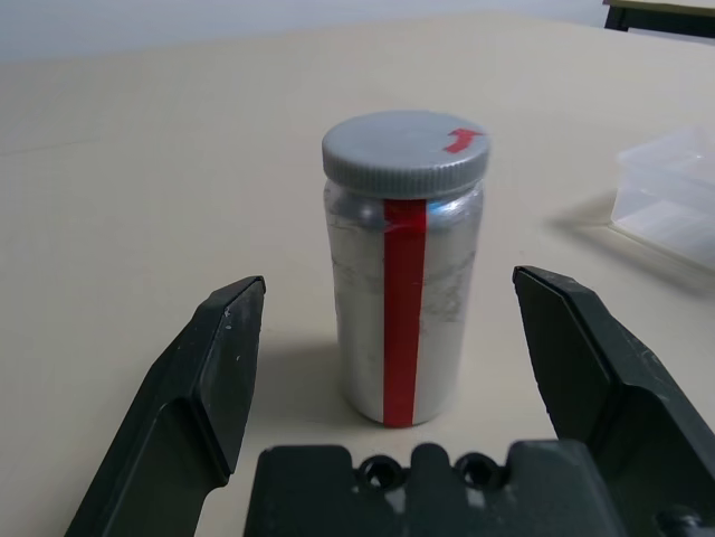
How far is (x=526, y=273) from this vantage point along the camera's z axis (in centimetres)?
12.0

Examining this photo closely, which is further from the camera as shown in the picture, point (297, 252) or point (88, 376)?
point (297, 252)

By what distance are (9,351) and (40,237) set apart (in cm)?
12.7

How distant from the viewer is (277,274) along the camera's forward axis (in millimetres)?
284

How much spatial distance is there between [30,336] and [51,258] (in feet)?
0.269

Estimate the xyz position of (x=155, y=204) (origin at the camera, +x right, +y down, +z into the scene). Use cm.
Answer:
(-17.1, -5.6, 36.7)

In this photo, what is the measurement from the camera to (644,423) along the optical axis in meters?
0.077

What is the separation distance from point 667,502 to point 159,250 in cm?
31.2

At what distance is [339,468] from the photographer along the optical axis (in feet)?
0.206

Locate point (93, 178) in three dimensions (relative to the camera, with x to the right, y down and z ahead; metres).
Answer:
(-0.253, -0.088, 0.412)

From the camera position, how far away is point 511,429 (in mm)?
192

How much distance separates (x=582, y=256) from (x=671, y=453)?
0.240 metres

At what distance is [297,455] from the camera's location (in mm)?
65

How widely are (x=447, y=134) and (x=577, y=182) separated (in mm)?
289

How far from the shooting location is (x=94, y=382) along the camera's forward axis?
0.716 feet

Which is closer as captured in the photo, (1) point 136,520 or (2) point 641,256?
(1) point 136,520

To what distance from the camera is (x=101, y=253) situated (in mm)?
311

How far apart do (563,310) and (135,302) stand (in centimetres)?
24.7

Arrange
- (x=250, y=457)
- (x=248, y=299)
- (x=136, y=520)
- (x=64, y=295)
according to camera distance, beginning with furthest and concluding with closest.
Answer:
(x=64, y=295), (x=250, y=457), (x=248, y=299), (x=136, y=520)

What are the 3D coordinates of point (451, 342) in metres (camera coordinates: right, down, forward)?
(0.035, 0.027, 0.166)

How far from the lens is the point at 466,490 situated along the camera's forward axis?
0.058 m

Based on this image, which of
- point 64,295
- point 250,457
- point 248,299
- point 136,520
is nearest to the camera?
point 136,520
